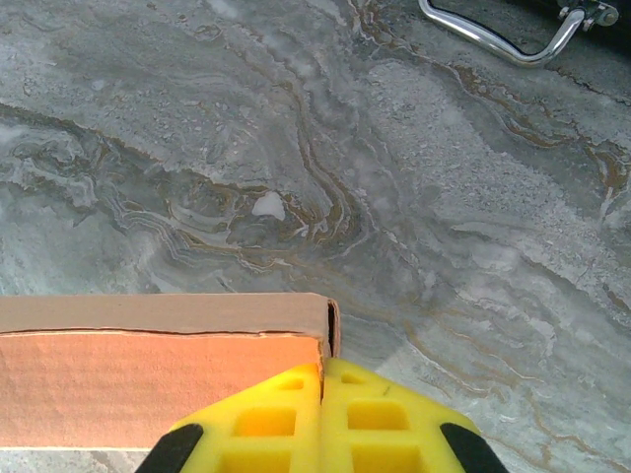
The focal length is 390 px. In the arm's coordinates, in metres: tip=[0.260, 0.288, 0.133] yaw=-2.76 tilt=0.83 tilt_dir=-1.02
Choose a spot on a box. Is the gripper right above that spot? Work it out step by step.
Box: at (102, 371)
Going straight down, the gripper lands at: (359, 383)
Error right in the picture ≈ -0.057 m
Error up in the picture ≈ 0.002 m
Picture right, in the arm's axes = (cos(yaw), sin(yaw)) = (cos(-2.76), sin(-2.76)) = (-0.928, -0.372)
Picture up, in the arm's axes = (-sin(yaw), cos(yaw)) = (0.372, -0.928)
Move = error right × picture right + error up × picture up = -0.057 × (-0.928, -0.372) + 0.002 × (0.372, -0.928) = (0.054, 0.019) m
New position = tip + move = (0.260, 0.288) + (0.054, 0.019) = (0.314, 0.307) m
Length of the move = √(0.054² + 0.019²) = 0.057 m
Lined up (within 0.02 m)? 0.057 ≥ 0.02, so no
